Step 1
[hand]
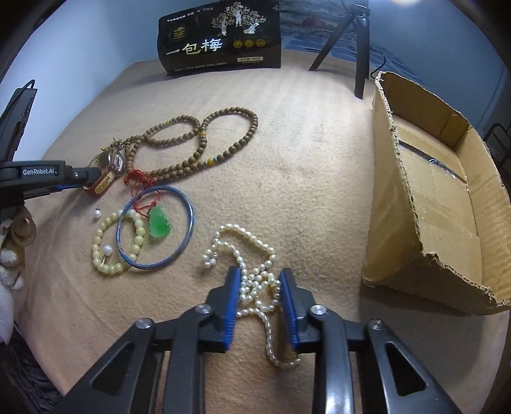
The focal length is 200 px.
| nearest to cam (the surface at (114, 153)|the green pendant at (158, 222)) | the green pendant at (158, 222) |
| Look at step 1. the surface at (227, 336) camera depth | 2.6 inches |
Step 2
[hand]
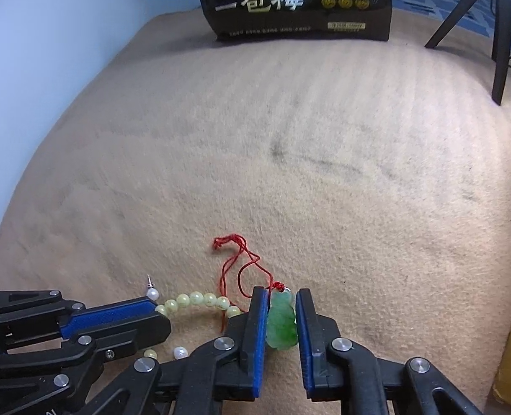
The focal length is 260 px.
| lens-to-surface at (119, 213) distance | 8.1 inches |
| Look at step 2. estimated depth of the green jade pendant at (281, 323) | 4.5 inches |
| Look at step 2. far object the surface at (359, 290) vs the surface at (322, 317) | the surface at (359, 290) |
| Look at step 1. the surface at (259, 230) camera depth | 5.3 inches |
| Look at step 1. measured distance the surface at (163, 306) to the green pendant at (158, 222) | 2.5 inches |
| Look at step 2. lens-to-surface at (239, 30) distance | 11.5 inches |
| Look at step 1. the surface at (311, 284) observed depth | 4.6 inches |
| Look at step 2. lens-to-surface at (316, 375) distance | 2.6 inches |
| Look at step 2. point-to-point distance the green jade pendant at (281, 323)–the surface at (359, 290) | 2.0 inches |
